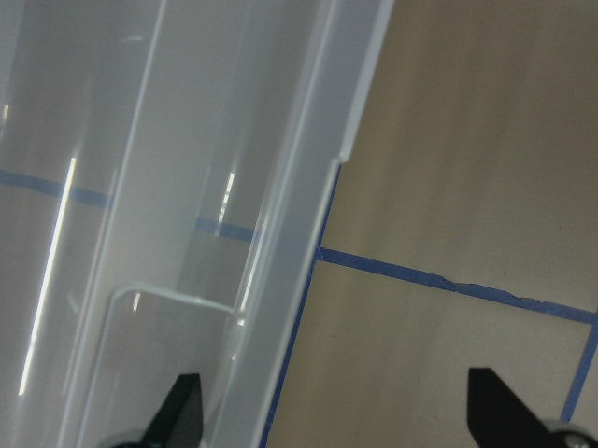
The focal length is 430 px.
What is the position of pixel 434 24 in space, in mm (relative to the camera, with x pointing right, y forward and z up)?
(94, 307, 141)

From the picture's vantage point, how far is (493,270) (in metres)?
0.334

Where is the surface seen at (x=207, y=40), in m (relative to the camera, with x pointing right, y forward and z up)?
(-0.064, 0.299, 0.127)

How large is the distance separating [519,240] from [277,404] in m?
0.224

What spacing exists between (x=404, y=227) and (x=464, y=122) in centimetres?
8.8

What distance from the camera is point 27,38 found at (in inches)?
11.49

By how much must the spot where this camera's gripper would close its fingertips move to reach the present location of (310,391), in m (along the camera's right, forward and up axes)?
(-0.004, 0.177, -0.073)

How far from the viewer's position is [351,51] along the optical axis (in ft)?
1.005

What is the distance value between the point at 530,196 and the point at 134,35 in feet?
1.011

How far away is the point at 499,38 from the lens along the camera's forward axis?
0.311 meters

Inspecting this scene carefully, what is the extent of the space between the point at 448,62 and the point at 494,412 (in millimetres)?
257

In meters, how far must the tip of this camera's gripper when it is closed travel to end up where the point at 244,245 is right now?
0.173

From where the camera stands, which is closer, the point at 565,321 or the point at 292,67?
the point at 292,67

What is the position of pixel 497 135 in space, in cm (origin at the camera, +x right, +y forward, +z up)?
(14.5, 32.0, 6.5)

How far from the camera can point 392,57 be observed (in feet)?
1.011

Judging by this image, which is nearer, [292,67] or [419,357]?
[292,67]

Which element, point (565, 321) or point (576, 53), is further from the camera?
point (565, 321)

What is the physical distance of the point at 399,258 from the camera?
32.8 cm

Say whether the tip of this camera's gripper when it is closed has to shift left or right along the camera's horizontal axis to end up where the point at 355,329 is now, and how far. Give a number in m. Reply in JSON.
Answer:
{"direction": "right", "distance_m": 0.030}

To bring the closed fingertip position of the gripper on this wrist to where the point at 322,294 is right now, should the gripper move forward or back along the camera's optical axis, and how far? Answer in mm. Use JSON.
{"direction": "forward", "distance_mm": 168}

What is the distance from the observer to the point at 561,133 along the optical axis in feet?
1.059

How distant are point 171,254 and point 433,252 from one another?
195mm

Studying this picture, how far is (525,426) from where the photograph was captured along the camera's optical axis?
110 mm

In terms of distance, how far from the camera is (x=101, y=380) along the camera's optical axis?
1.071 ft

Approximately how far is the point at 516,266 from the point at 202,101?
0.869 ft
